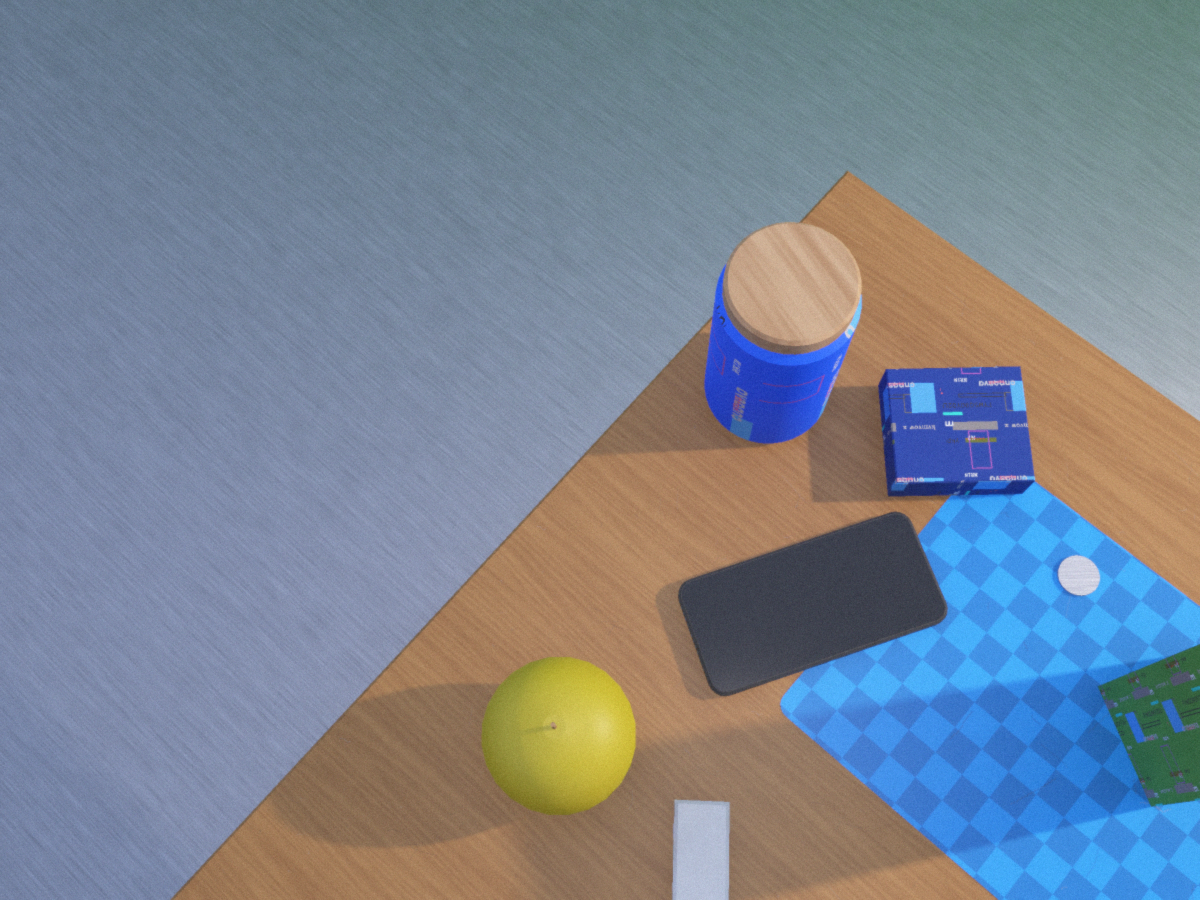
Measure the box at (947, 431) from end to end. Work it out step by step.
True size ≈ 8.4 cm
Edge pixels: (882, 433), (1028, 430)
Apparent size = sqrt((1028 - 882)^2 + (433 - 430)^2) = 146 px
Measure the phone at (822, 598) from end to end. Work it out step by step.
True size ≈ 14.4 cm
Edge pixels: (694, 643), (928, 562)
Apparent size = sqrt((928 - 694)^2 + (643 - 562)^2) = 248 px
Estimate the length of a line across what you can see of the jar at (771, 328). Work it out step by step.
True size ≈ 7.2 cm
Edge pixels: (714, 306), (843, 357)
Apparent size = sqrt((843 - 714)^2 + (357 - 306)^2) = 139 px
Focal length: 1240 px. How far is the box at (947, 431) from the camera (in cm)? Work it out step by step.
Depth = focal length * true size / apparent size = 1240 * 8.4 / 146 = 71.3 cm
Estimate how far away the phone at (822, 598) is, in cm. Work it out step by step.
Depth = focal length * true size / apparent size = 1240 * 14.4 / 248 = 72.0 cm
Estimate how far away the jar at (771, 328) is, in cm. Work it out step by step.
Depth = focal length * true size / apparent size = 1240 * 7.2 / 139 = 64.2 cm
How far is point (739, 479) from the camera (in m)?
0.750
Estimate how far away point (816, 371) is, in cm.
65.1
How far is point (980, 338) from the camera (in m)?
0.775
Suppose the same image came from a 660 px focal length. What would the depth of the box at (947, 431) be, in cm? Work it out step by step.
Depth = focal length * true size / apparent size = 660 * 8.4 / 146 = 38.0 cm
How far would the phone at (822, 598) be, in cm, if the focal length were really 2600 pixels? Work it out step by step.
Depth = focal length * true size / apparent size = 2600 * 14.4 / 248 = 151.0 cm
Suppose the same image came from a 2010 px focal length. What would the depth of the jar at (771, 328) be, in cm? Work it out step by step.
Depth = focal length * true size / apparent size = 2010 * 7.2 / 139 = 104.1 cm
